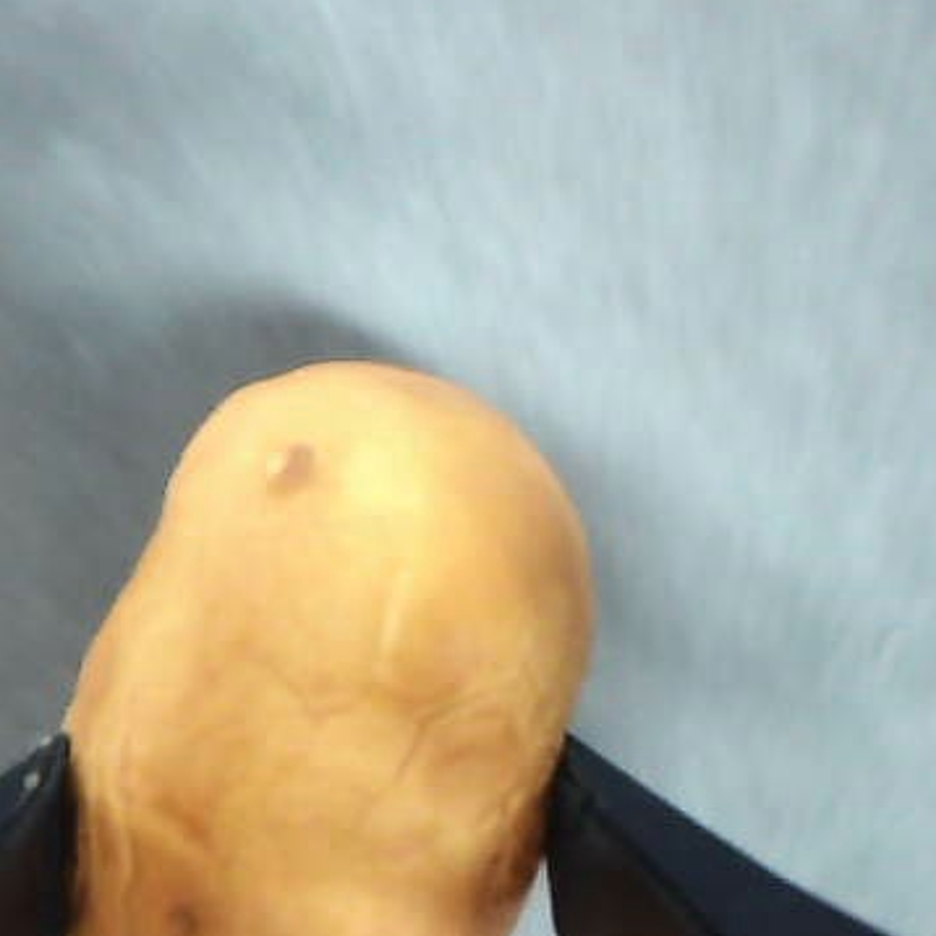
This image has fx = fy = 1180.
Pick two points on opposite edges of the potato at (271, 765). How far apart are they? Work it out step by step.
True span ≈ 5.1 cm
Edges: (65, 716), (543, 831)
Span in the image = √((543 − 65)² + (831 − 716)²) = 492 px
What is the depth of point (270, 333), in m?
0.183
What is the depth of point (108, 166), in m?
0.188
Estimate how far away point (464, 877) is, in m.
0.114
